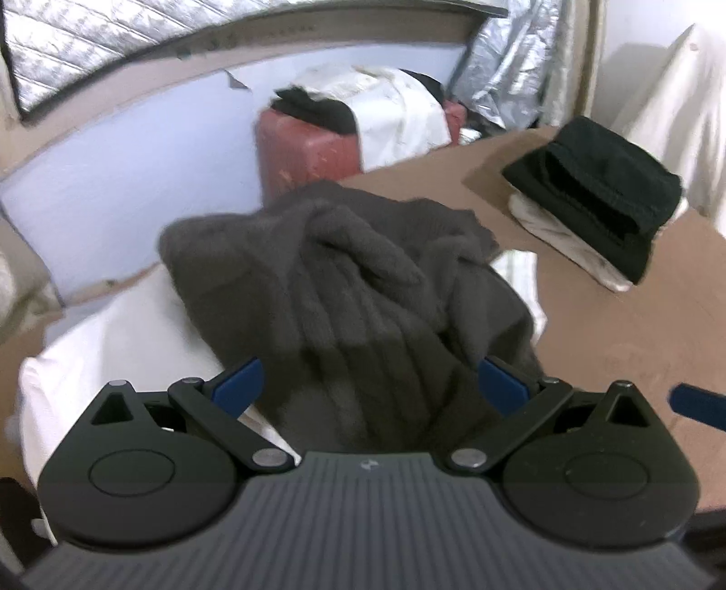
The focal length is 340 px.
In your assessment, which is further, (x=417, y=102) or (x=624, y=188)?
(x=417, y=102)

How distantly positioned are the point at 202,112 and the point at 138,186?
27.5 centimetres

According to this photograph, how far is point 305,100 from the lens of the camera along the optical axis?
0.635m

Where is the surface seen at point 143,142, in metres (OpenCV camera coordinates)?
(-0.607, -0.388, 0.703)

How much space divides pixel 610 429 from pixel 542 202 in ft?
1.526

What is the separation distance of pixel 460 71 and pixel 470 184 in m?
0.767

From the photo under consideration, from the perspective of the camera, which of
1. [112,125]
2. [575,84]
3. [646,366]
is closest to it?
[646,366]

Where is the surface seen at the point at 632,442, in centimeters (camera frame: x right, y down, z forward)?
(6.0, 3.5, 5.3)

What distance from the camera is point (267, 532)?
0.041m

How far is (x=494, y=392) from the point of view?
122mm

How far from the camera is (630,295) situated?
1.326ft

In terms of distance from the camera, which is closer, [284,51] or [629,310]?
[629,310]

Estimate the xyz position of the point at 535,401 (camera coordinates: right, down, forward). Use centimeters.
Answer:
(4.6, 3.2, 8.2)

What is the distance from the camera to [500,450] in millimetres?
62

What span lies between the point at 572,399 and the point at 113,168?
1030mm

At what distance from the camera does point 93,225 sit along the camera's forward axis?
73.0 centimetres

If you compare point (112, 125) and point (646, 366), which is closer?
point (646, 366)

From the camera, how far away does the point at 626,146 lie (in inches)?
16.19

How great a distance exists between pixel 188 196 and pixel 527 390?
102.9cm

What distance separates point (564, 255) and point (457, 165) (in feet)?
0.825

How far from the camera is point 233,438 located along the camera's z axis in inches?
2.65

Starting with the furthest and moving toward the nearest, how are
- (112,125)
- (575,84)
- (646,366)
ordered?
(575,84), (112,125), (646,366)

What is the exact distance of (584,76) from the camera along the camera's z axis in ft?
2.939
